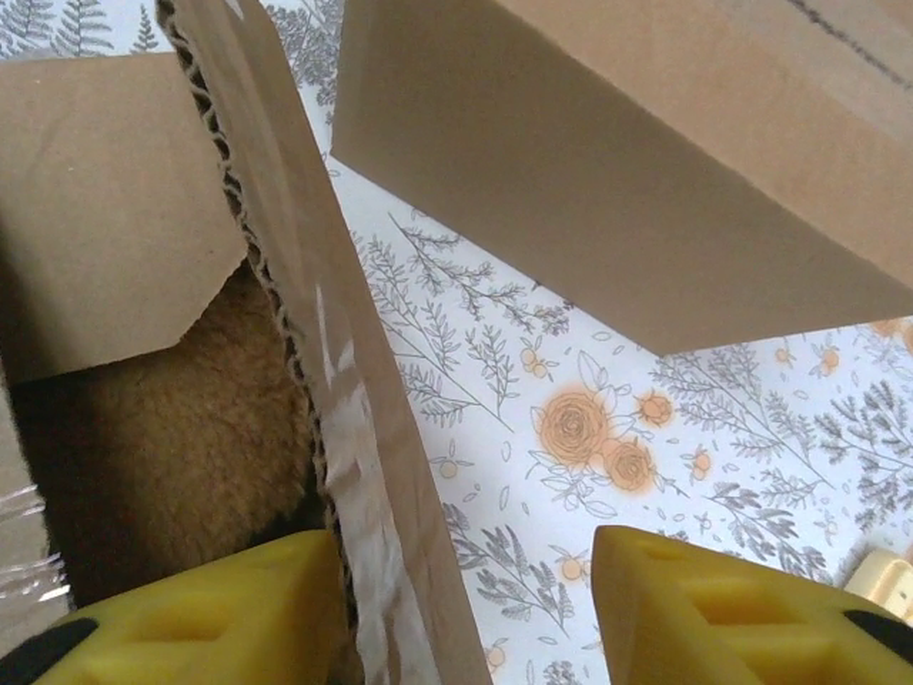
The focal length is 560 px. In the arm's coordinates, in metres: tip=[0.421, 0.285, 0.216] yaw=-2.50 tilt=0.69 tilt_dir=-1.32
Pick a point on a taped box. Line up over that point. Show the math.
Taped box: pixel (194, 174)
Going straight down, the gripper lands at: (347, 488)
Gap right in the picture ≈ -0.052 m
Gap up in the picture ≈ 0.079 m
Picture right, in the arm's axes = (cos(yaw), sin(yaw)) = (cos(-2.50), sin(-2.50)) = (-0.801, -0.598)
Picture up, in the arm's axes = (-sin(yaw), cos(yaw)) = (0.598, -0.801)
Move = gap right * picture right + gap up * picture up = -0.052 * (-0.801, -0.598) + 0.079 * (0.598, -0.801) = (0.089, -0.032) m
Target = tip + move = (0.421, 0.285) + (0.089, -0.032) = (0.510, 0.253) m
Distance to move = sqrt(0.089^2 + (-0.032)^2) = 0.095 m
Lined up before moving (within 0.02 m)? 0.095 >= 0.02, so no
